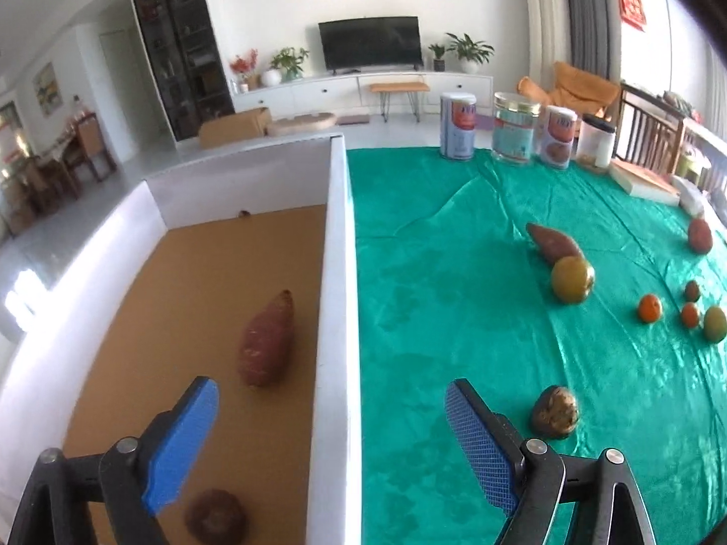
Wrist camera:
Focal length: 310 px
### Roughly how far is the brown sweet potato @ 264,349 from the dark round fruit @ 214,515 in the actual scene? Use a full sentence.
distance from the brown sweet potato @ 264,349 to the dark round fruit @ 214,515 is roughly 123 mm

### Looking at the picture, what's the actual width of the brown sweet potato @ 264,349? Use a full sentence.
The span of the brown sweet potato @ 264,349 from edge to edge is 37 mm.

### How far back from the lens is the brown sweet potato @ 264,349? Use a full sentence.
Measured from the camera, the brown sweet potato @ 264,349 is 215 mm away.

